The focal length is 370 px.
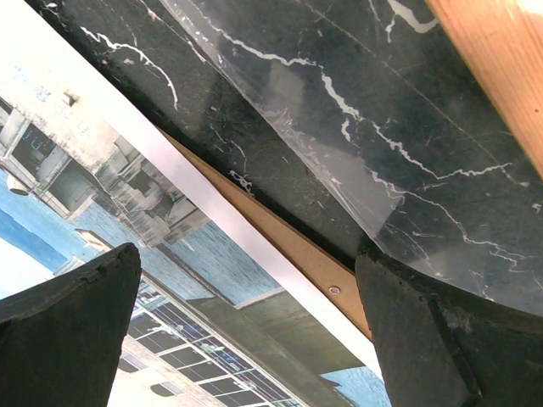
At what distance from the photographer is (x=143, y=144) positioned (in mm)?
137

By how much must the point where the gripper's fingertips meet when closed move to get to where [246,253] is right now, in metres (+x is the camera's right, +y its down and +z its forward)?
(-0.001, 0.003, 0.012)

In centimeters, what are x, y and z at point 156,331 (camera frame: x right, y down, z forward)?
(-7.1, 7.9, 22.0)

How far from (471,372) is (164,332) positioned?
7.26 inches

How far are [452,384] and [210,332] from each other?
0.150m

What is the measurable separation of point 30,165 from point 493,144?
0.180m

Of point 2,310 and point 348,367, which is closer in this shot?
point 2,310

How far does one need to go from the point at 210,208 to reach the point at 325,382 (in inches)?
5.17

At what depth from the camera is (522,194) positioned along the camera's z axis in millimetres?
122

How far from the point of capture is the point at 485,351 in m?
0.069

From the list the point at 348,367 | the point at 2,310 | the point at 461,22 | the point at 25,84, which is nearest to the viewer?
the point at 2,310

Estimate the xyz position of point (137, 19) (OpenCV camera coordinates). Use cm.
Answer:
(-4.2, -5.8, 11.3)

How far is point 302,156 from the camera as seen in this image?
5.12 inches

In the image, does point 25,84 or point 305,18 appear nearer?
point 305,18

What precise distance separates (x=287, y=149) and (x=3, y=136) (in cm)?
12.2

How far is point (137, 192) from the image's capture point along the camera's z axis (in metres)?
0.153

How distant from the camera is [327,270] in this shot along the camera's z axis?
15.7 centimetres

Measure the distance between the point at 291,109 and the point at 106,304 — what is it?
8.6cm

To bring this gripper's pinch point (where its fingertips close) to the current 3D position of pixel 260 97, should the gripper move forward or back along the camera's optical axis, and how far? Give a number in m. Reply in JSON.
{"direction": "back", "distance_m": 0.028}

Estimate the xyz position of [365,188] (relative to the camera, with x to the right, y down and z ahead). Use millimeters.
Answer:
(33, -5, 133)

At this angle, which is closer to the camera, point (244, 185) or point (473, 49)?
point (473, 49)

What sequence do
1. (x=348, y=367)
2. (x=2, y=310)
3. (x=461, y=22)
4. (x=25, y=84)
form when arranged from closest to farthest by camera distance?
(x=2, y=310) → (x=461, y=22) → (x=25, y=84) → (x=348, y=367)

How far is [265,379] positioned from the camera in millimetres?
224

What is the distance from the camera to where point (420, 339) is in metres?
0.095

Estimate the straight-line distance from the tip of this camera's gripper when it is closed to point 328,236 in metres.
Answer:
0.033

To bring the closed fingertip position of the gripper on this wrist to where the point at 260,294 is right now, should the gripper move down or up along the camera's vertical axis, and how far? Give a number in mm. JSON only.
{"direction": "down", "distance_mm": 24}

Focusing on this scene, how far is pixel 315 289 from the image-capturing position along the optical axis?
165mm
